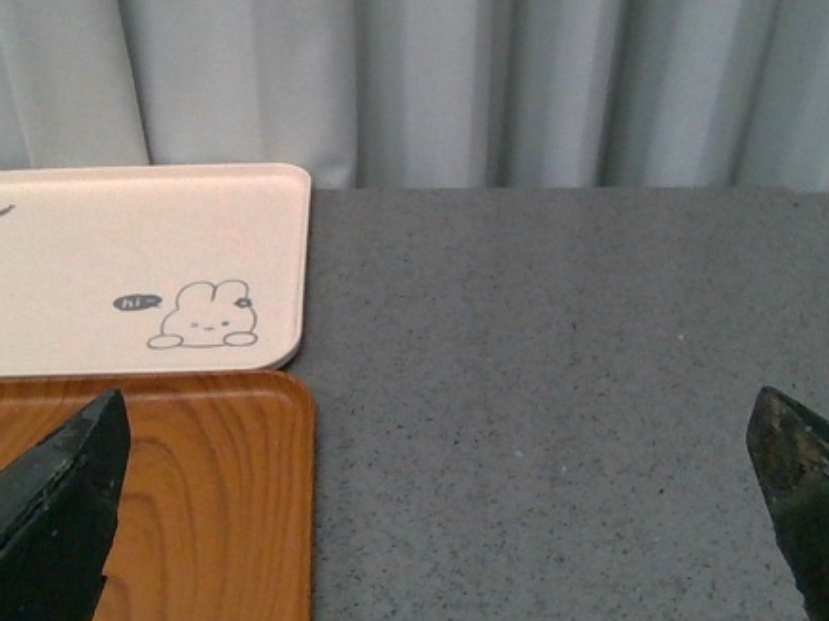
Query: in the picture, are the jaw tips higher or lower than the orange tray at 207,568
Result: higher
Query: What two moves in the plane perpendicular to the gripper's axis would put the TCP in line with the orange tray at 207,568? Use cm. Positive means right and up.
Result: [-7.8, -22.5]
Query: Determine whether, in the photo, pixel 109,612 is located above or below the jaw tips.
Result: below
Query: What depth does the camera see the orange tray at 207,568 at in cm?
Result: 33.4
